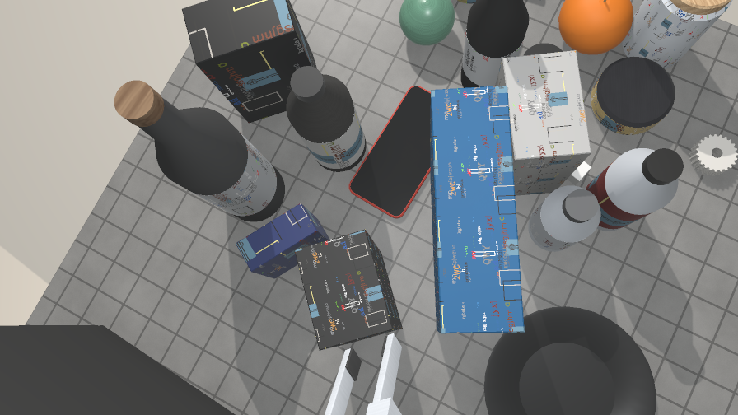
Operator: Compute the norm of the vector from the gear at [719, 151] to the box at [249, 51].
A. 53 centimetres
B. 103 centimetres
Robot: A.
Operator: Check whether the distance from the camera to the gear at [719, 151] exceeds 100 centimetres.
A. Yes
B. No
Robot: B.
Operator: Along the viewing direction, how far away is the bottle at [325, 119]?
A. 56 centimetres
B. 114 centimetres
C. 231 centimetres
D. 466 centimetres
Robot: A.
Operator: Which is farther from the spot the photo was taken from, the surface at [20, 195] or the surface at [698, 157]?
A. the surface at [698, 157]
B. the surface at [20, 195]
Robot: B.
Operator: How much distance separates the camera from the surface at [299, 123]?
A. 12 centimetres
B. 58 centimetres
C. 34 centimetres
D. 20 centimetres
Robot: B.
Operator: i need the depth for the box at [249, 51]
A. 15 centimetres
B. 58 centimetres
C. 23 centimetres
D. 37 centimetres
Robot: B.
